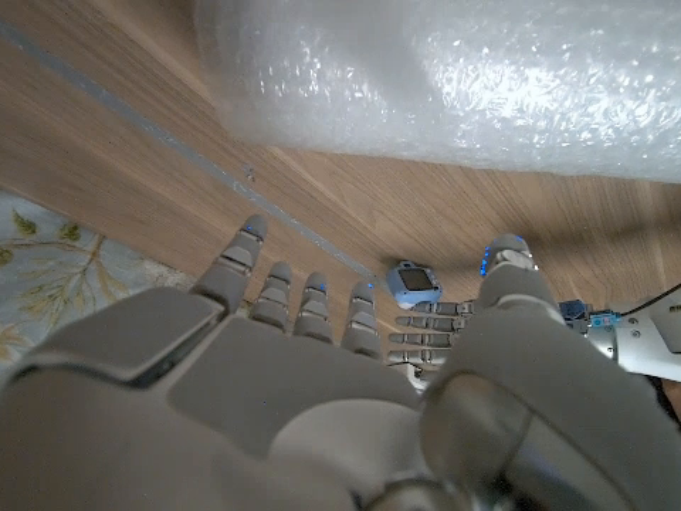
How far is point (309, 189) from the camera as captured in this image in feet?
1.26

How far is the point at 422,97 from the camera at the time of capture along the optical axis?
0.16 meters

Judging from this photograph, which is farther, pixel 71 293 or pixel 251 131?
pixel 71 293

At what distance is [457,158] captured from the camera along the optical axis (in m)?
0.19

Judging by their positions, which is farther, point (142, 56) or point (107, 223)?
point (107, 223)

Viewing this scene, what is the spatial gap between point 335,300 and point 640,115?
0.50 metres

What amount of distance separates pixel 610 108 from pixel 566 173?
0.05 m

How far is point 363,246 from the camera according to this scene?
0.47m

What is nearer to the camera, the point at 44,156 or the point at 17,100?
the point at 17,100

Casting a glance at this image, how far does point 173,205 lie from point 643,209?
58.3cm

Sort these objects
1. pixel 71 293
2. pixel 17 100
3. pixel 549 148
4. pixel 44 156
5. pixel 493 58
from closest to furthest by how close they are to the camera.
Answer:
pixel 493 58
pixel 549 148
pixel 17 100
pixel 44 156
pixel 71 293

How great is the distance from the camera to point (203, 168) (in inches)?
14.70

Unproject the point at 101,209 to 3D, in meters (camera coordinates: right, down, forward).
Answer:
(-0.334, -0.059, 0.442)

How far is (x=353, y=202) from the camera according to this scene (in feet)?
1.30

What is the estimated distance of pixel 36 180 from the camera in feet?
1.33

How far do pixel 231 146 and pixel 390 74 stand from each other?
242mm

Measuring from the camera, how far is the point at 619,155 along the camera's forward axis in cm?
17.5

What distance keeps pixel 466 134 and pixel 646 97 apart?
79 millimetres

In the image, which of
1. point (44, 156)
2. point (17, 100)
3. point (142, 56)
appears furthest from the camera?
point (44, 156)

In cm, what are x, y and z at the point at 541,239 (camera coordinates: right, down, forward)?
(27.2, -2.0, 42.9)

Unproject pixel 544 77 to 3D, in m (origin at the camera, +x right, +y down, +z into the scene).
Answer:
(0.093, -0.075, 0.147)

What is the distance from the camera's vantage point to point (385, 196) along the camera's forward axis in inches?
15.21

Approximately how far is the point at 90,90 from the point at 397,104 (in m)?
0.31
